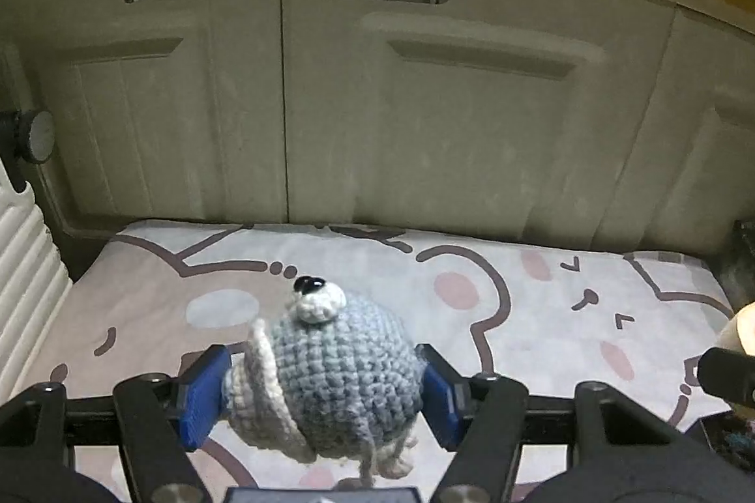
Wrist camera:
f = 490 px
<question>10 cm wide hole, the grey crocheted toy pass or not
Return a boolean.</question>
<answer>True</answer>
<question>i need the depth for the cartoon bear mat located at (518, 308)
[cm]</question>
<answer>About 42.6 cm</answer>
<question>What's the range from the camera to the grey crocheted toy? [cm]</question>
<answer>About 11.4 cm</answer>
